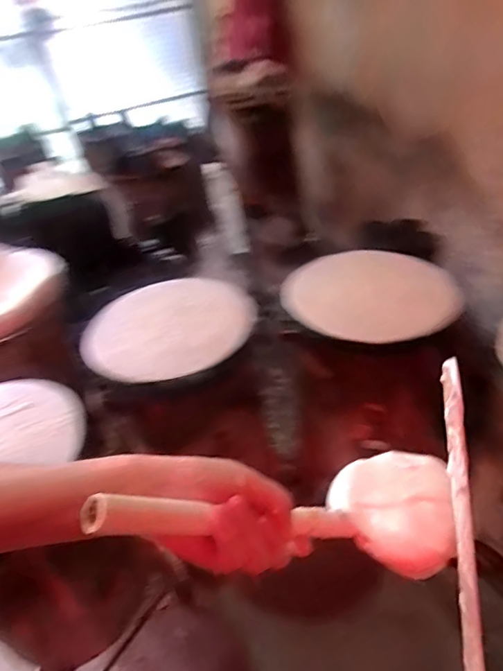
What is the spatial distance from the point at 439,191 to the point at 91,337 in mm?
1504

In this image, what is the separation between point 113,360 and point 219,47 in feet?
7.412

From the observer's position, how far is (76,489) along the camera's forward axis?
304 mm

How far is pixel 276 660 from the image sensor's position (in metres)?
1.228

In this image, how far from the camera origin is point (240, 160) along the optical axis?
2.627m

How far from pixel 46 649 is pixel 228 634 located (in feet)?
1.869

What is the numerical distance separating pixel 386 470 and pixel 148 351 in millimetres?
664

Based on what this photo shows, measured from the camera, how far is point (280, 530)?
1.012 ft

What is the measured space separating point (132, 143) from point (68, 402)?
7.060 ft

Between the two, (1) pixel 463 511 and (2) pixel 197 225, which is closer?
(1) pixel 463 511

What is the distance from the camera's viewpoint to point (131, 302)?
1100 mm

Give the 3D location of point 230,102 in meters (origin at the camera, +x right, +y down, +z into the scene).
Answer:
(-0.099, -1.090, 2.125)

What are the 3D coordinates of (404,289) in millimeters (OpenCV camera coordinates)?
(354, -106, 1046)

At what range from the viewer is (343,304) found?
1.053 metres

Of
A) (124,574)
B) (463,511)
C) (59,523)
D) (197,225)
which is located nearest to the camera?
(59,523)

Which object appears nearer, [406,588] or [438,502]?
[438,502]

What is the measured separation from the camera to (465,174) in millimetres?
1740

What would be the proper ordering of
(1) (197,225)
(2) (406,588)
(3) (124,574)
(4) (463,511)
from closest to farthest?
1. (4) (463,511)
2. (3) (124,574)
3. (2) (406,588)
4. (1) (197,225)

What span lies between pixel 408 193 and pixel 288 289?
3.694ft

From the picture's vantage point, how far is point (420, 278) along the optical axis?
1.045 meters

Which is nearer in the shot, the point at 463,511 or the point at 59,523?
the point at 59,523

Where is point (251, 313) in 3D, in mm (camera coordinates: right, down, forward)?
(1, -52, 1084)

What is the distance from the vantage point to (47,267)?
4.454 feet
